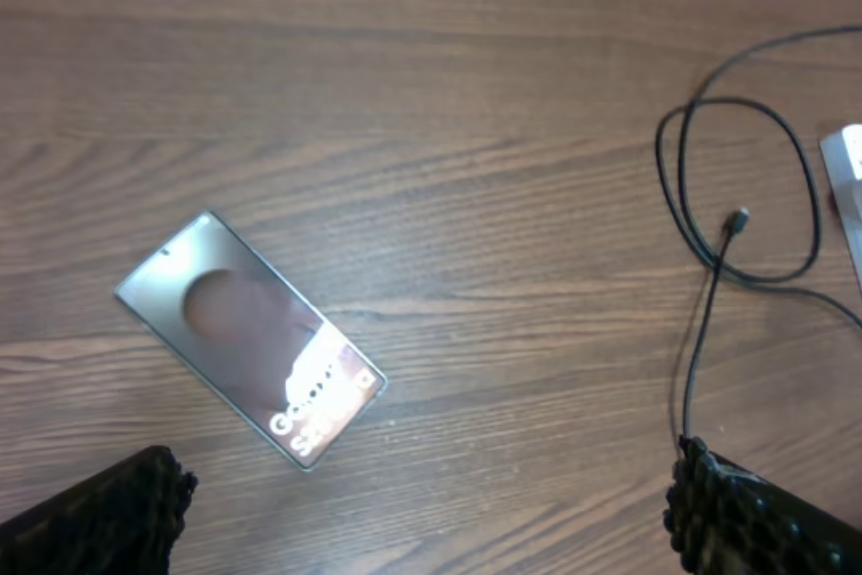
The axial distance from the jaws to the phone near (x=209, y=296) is 8.6 inches.
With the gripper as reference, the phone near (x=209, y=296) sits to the left.
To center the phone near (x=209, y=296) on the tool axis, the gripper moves 5.5 inches left and 3.0 inches down.
